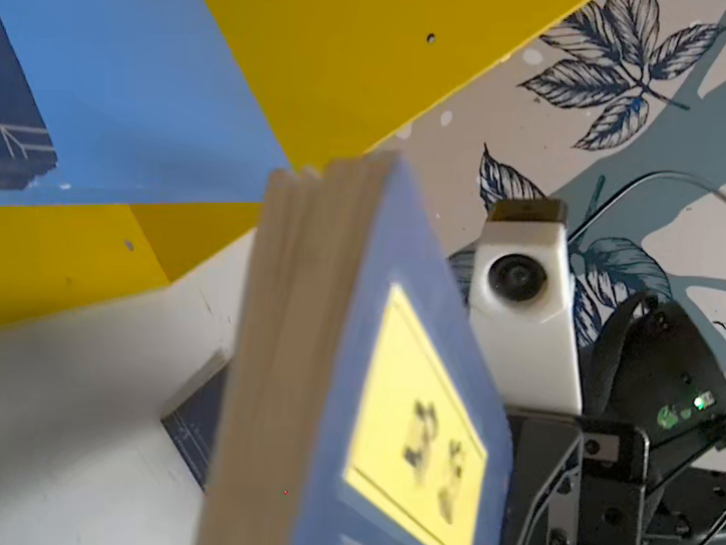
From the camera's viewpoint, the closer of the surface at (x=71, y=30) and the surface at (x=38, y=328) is the surface at (x=71, y=30).
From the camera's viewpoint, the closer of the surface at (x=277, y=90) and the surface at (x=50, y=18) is the surface at (x=50, y=18).
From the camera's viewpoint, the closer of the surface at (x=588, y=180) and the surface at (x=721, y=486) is the surface at (x=721, y=486).
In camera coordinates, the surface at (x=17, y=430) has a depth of 34.0 cm.
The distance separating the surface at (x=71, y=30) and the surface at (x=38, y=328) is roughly 17.4 cm.
